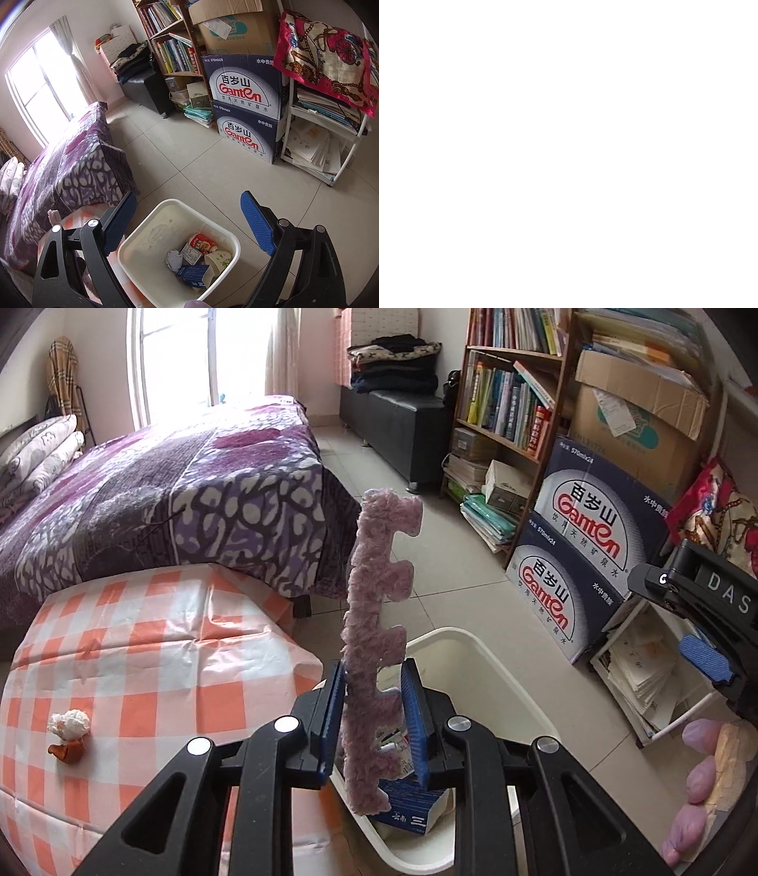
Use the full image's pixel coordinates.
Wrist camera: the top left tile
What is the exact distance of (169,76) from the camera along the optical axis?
0.968 metres

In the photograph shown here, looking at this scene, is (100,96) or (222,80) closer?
(222,80)

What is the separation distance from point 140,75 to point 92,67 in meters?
1.303

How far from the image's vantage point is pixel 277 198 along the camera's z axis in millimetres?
498

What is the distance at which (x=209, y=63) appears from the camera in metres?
0.545

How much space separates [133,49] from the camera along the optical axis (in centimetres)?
131.4

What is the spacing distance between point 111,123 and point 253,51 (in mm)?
1773

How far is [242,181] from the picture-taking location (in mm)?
611

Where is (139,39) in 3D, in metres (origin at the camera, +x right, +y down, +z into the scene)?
(-0.644, -1.484, 1.363)

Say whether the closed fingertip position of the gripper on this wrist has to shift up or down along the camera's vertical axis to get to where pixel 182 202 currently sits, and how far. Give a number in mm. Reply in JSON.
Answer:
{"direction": "down", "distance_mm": 75}

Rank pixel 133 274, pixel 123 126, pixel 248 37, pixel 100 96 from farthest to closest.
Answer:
pixel 100 96 > pixel 123 126 > pixel 248 37 > pixel 133 274

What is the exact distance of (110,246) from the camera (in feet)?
0.207

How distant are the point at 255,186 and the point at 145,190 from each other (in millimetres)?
547

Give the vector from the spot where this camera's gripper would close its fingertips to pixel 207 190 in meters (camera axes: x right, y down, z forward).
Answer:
(0.077, 0.123, 0.508)

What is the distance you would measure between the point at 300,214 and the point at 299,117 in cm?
43.4

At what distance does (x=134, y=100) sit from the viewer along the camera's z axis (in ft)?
5.522

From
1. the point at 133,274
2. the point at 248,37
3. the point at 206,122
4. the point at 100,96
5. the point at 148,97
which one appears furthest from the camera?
the point at 100,96

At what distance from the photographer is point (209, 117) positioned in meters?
0.806

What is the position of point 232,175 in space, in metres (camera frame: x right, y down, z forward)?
(0.198, 0.096, 0.649)

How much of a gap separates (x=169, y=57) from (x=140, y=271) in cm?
109.8

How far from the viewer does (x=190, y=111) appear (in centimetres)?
88.3

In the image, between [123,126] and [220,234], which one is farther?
[123,126]

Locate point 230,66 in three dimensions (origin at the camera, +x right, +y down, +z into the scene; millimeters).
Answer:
(157, -337, 467)

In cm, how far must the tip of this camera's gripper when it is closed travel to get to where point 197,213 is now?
19.1

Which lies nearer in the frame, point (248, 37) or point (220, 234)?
point (220, 234)

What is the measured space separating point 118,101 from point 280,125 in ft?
7.811

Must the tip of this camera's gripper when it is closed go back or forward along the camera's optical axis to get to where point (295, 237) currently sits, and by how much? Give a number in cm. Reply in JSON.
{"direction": "back", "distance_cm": 7.6}
